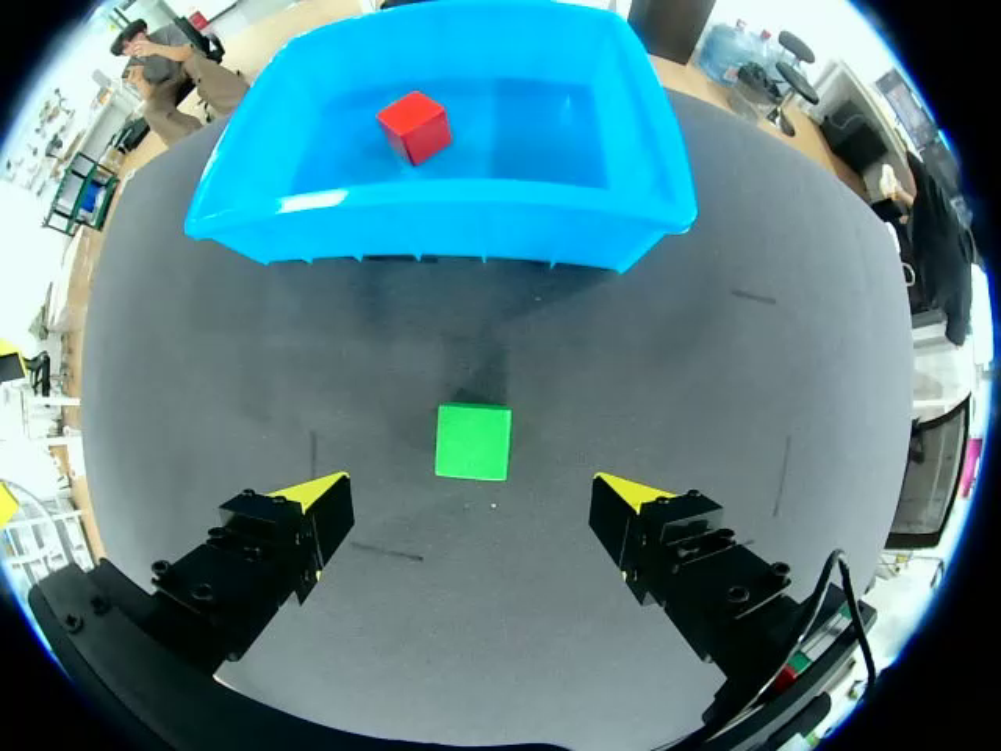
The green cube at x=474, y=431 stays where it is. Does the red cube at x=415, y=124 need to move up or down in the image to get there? down
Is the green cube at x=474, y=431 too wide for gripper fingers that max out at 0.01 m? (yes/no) yes
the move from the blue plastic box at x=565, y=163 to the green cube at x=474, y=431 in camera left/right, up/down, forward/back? left 0.051 m, down 0.144 m and back 0.032 m
